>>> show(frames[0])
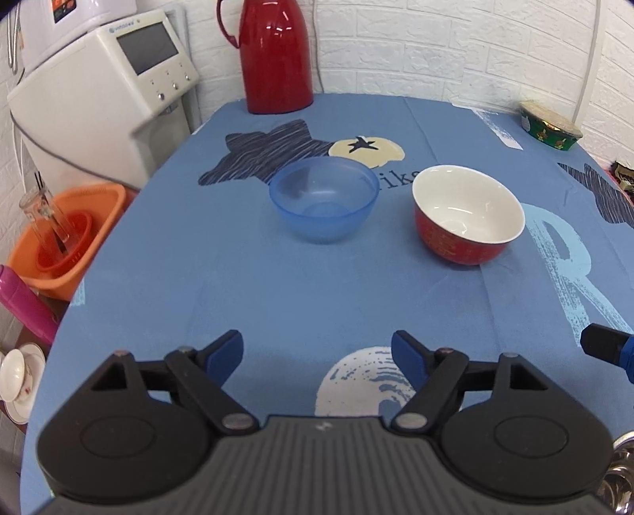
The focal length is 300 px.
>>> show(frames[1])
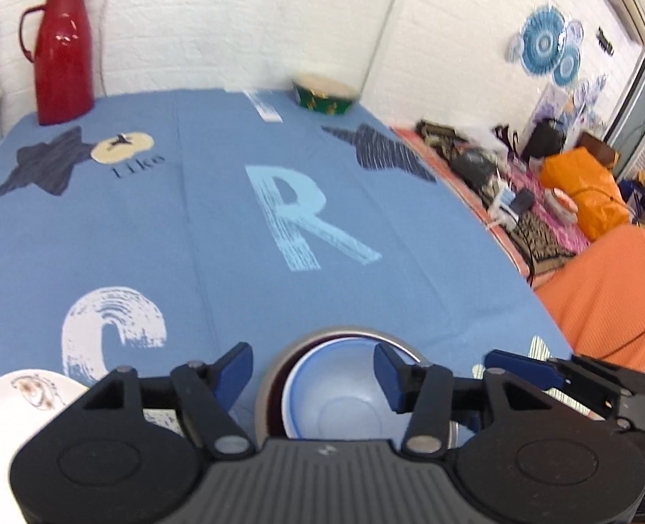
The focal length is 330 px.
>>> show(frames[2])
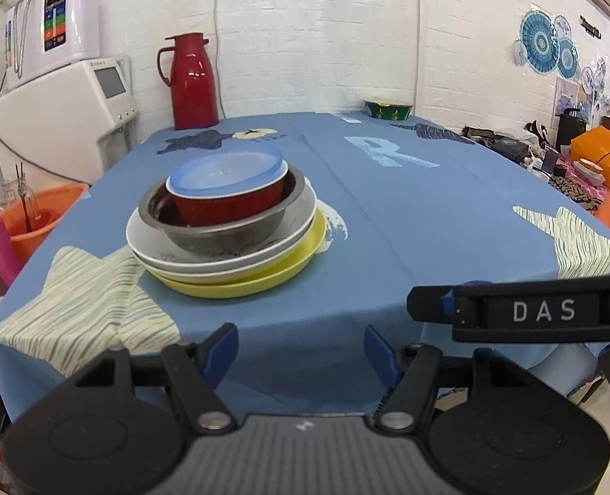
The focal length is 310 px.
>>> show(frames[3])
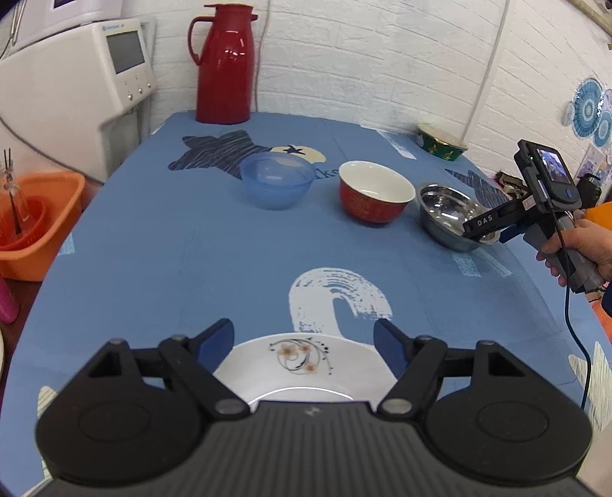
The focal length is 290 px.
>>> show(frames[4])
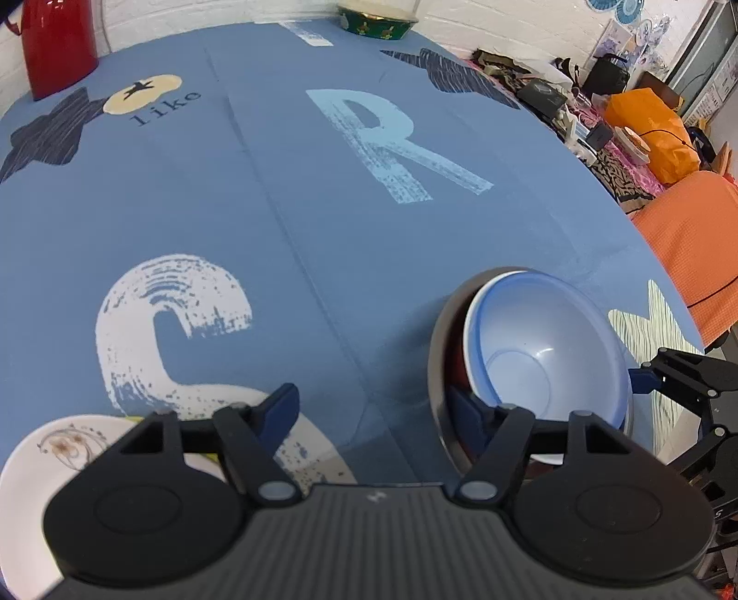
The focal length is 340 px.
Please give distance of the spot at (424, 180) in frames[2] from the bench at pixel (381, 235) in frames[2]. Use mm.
They're about 188 millimetres apart.
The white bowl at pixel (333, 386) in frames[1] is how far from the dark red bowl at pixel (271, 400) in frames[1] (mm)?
Somewhere around 68 millimetres.
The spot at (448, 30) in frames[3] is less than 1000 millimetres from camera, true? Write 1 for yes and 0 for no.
1
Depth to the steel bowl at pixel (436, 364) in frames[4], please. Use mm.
141 millimetres.
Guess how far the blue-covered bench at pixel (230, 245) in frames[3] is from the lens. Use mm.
Depth: 302 millimetres.
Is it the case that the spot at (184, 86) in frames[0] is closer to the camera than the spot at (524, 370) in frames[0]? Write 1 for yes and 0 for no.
0
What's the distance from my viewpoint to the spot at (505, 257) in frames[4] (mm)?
Its depth is about 261 millimetres.
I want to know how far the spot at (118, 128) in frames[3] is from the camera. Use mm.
Depth: 509 millimetres.
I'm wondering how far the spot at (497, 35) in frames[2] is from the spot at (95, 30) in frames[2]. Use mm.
The distance is about 1406 millimetres.
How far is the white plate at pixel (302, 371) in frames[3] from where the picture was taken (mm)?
About 191 millimetres from the camera.
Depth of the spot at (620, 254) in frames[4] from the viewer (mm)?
Roughly 322 millimetres.
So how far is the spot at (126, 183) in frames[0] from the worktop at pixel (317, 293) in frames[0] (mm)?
About 533 millimetres.
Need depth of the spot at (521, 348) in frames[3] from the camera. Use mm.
Estimated at 265 millimetres.
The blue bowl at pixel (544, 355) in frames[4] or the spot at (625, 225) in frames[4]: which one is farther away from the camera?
The spot at (625, 225) in frames[4].
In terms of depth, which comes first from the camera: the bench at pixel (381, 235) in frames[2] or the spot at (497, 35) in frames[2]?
Going with the bench at pixel (381, 235) in frames[2].
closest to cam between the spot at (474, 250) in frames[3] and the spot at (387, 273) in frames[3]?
That would be the spot at (387, 273) in frames[3].
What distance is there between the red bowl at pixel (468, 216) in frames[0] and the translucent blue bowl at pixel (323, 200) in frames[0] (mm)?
Around 154 millimetres.
